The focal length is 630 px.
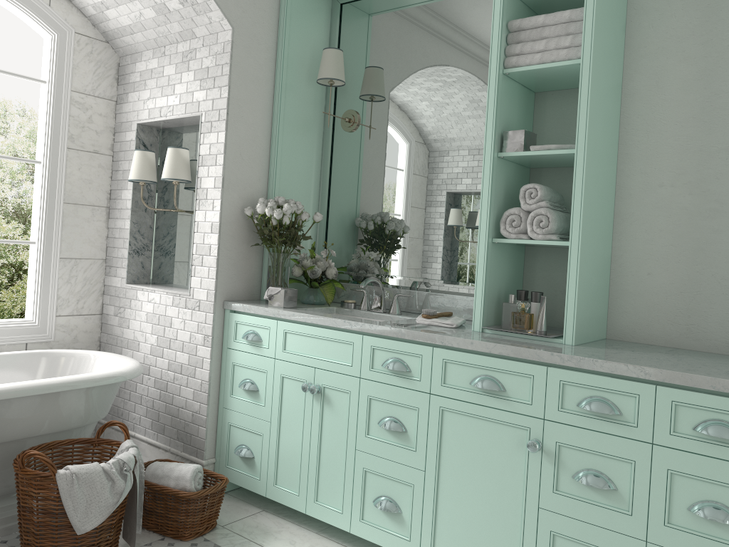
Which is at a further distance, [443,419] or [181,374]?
[181,374]

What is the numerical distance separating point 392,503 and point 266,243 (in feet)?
5.17

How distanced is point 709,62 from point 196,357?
3.10 meters

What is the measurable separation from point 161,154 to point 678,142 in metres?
3.22

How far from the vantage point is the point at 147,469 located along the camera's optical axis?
323cm

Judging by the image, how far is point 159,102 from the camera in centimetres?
412

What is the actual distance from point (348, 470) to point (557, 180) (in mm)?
1814

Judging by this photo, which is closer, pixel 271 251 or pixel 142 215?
pixel 271 251

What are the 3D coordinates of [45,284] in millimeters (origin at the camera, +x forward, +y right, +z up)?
(4110, -2080, -245)

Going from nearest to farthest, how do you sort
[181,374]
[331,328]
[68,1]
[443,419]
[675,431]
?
[675,431] < [443,419] < [331,328] < [181,374] < [68,1]

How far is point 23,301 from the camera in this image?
8931 mm

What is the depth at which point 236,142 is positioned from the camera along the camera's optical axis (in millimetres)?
3764

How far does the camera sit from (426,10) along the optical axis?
382cm

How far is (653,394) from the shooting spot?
89.4 inches

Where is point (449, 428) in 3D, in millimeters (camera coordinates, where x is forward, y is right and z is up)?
(2785, 376, -801)

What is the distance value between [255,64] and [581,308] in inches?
93.8

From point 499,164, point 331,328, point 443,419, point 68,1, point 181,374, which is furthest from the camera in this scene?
point 68,1

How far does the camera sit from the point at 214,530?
325 centimetres

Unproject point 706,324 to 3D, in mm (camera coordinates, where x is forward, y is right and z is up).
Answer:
(2820, 1529, -346)

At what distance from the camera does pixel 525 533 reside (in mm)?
2544

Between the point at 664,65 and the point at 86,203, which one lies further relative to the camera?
the point at 86,203

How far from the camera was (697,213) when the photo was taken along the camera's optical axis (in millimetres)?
2862

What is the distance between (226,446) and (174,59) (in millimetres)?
2429
